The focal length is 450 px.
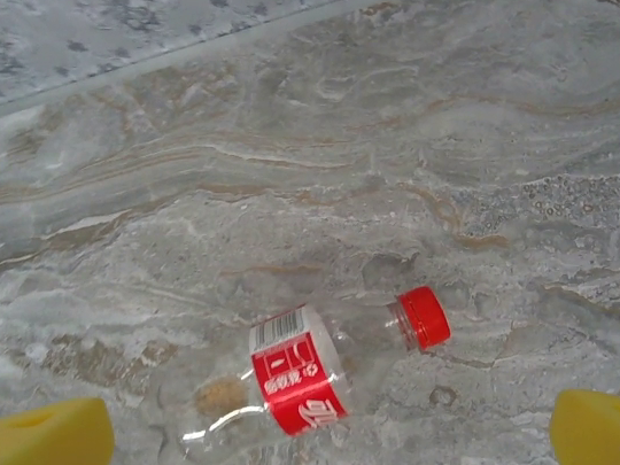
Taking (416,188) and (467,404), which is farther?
(416,188)

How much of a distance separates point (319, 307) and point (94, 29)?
0.856 ft

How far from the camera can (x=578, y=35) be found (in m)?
0.279

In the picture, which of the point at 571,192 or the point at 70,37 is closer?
the point at 571,192

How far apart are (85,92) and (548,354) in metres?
0.370

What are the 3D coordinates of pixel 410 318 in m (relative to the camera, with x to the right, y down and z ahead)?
(0.049, 0.042, 0.215)

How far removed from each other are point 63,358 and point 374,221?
22.6 cm

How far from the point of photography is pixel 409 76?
29.8 centimetres

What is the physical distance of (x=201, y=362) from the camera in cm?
28.0

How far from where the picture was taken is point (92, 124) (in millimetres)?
345

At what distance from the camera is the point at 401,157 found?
0.285 meters

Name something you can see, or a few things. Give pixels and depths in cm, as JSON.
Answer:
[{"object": "red-labelled bottle", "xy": [302, 384], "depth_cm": 20.4}]

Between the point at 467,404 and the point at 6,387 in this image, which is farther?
the point at 6,387

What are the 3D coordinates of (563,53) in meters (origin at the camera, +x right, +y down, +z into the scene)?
(0.160, -0.113, 0.279)

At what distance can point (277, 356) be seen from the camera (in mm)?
209

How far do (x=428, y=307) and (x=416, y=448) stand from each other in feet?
0.282

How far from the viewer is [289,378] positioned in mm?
205

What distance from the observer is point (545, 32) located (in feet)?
0.934
